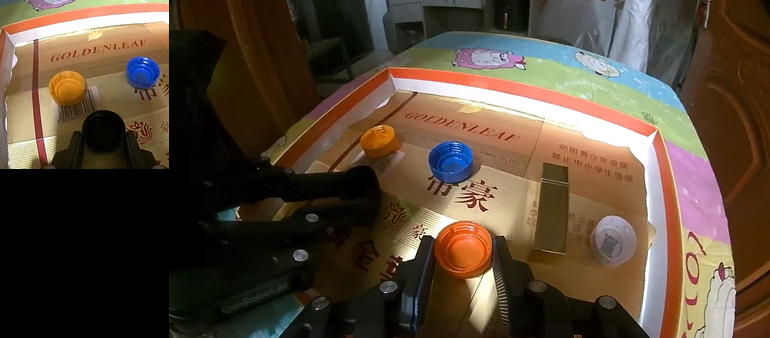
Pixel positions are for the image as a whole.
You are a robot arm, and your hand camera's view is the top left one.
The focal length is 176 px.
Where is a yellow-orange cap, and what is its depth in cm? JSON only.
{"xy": [67, 87], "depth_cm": 14.3}
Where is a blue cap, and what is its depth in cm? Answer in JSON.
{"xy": [143, 71], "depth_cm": 15.7}
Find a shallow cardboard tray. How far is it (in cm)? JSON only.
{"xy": [106, 26], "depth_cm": 21.7}
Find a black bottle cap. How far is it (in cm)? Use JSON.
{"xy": [104, 128], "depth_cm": 12.1}
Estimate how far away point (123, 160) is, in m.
0.121
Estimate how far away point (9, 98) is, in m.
0.146
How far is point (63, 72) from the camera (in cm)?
14.8
